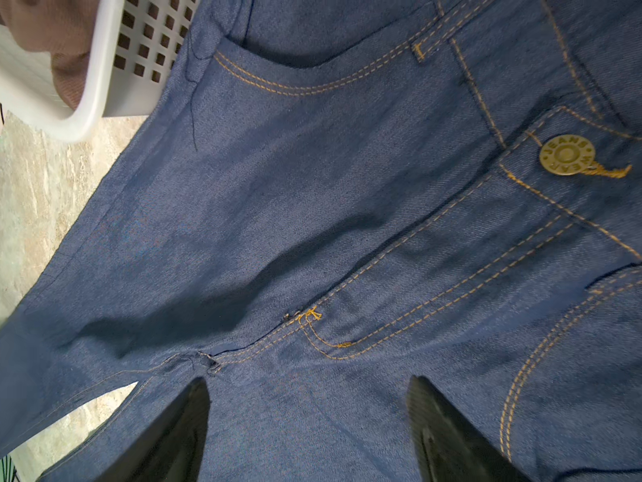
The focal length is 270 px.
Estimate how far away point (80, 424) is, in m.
0.389
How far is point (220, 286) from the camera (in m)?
0.254
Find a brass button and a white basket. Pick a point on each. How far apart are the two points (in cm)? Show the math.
Brass button: at (565, 154), depth ≈ 13.8 cm
White basket: at (95, 83), depth ≈ 14.6 cm
Gap across the image ≈ 25.0 cm
Depth gap = 14.6 - 13.8 = 0.8 cm
Straight-line distance = √(gap across the image² + depth gap²) = √(25.0² + 0.8²) = 25.0 cm
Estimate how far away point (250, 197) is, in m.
0.230
